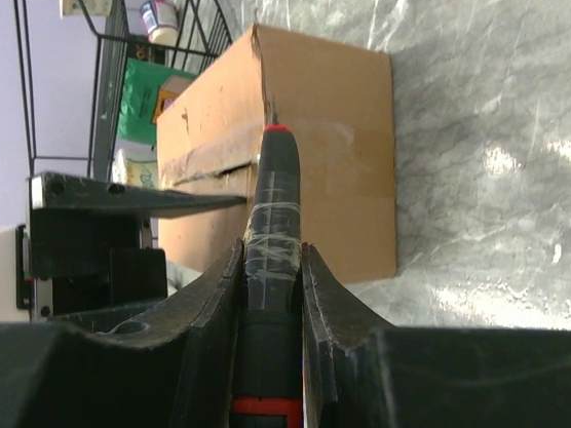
<question>Determine whether point [487, 260] is positioned farther from the camera than point [288, 170].</question>
<answer>yes</answer>
<question>From the camera, how far is point [394, 119]? Use centimeters. Leave out the unit.</question>
<answer>28.1</answer>
<question>Which sits further from the lens, point [544, 281] or point [338, 113]?</question>
<answer>point [338, 113]</answer>
<question>Tell me the distance from the viewpoint to point [92, 212]. Use centimeters. Leave out the unit.</question>
<answer>24.9</answer>
